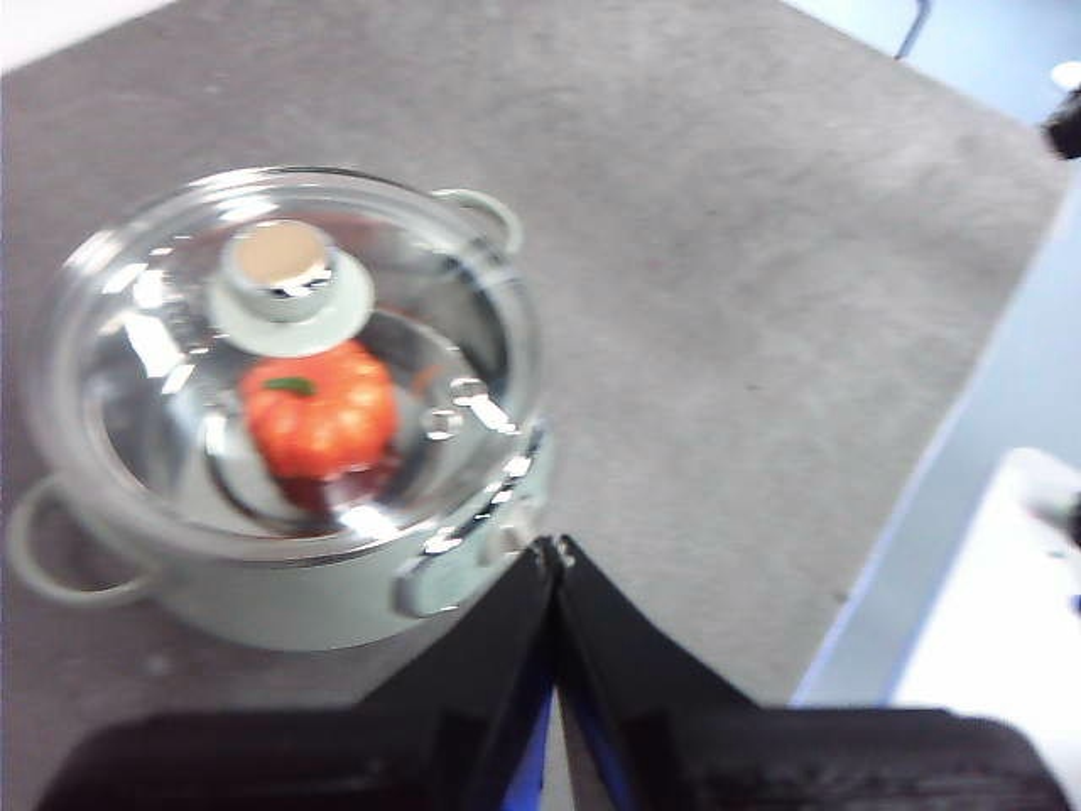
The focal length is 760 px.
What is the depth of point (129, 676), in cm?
42.1
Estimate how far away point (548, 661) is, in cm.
11.4
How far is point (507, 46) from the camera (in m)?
0.78
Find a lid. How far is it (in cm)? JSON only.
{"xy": [365, 404], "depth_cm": 40.8}
